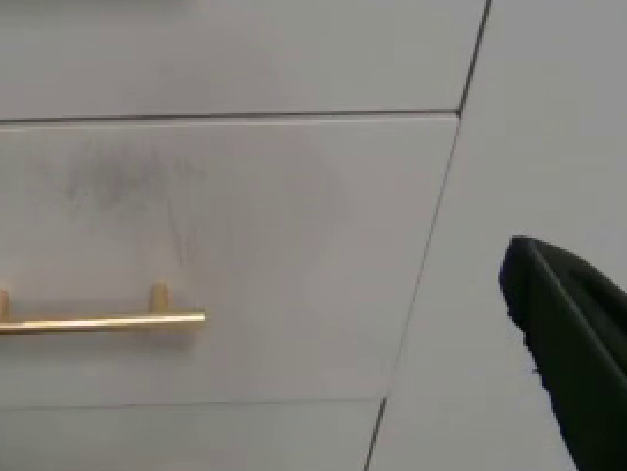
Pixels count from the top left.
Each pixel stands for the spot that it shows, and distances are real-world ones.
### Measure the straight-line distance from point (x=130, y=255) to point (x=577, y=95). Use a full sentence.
A straight line from point (x=130, y=255) to point (x=577, y=95) would be 23.4 centimeters long.

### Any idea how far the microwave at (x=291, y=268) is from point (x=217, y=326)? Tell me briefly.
No microwave in view, so I can't say.

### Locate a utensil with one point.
I can't find the utensil in this picture.

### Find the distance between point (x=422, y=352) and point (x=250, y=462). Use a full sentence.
The vector from point (x=422, y=352) to point (x=250, y=462) has a length of 16.3 centimeters.

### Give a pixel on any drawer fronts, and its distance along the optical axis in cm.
(x=61, y=252), 38.7 centimeters

